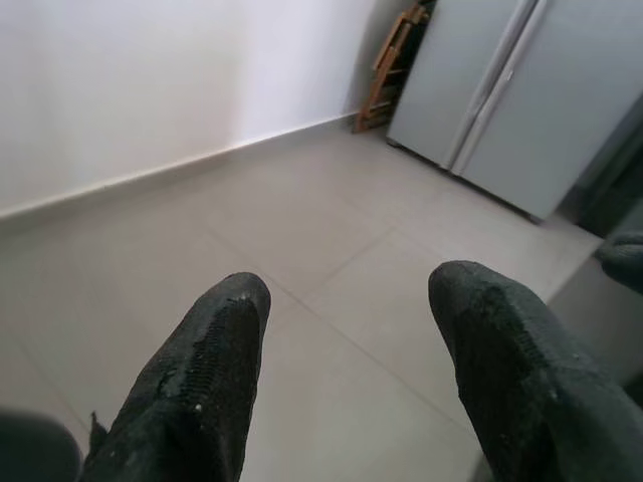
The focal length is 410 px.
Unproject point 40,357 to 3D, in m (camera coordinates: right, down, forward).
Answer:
(-0.583, 0.242, 0.835)

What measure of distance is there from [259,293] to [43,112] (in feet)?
3.512

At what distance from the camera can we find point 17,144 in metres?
0.912

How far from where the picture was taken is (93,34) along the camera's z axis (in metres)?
0.900

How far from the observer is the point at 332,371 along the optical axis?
93.8cm

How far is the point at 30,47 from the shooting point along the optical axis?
2.734ft

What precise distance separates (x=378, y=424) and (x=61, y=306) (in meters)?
0.743

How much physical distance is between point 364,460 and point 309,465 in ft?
0.364

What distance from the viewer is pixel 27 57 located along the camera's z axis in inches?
33.07

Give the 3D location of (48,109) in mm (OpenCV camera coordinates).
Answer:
(-625, -293, 921)

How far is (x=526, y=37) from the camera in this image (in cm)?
145.6

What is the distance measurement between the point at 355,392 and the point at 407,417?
125 mm

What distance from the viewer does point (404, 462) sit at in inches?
32.74

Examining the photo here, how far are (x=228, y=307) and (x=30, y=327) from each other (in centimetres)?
101.1

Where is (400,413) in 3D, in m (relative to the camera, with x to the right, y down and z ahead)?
(0.164, 0.381, 0.898)

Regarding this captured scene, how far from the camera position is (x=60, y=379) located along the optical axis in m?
0.817

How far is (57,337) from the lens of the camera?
0.865 metres

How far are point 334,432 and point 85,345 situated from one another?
553 mm
